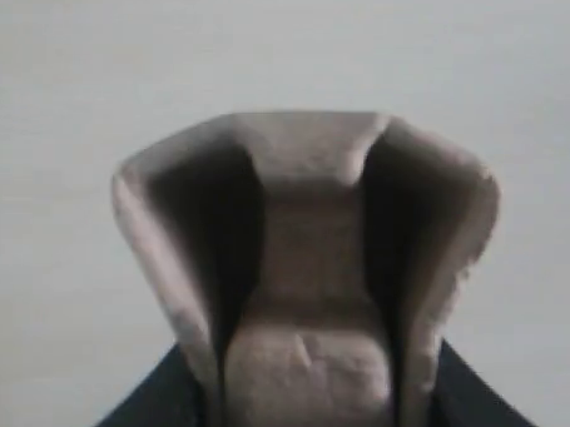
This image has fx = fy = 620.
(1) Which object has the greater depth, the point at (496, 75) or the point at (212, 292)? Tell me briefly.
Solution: The point at (496, 75).
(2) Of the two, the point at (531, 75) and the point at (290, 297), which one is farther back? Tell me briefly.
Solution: the point at (531, 75)
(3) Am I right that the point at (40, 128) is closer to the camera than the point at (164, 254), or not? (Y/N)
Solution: N
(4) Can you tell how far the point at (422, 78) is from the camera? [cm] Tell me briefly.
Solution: I'd say 39.5 cm.
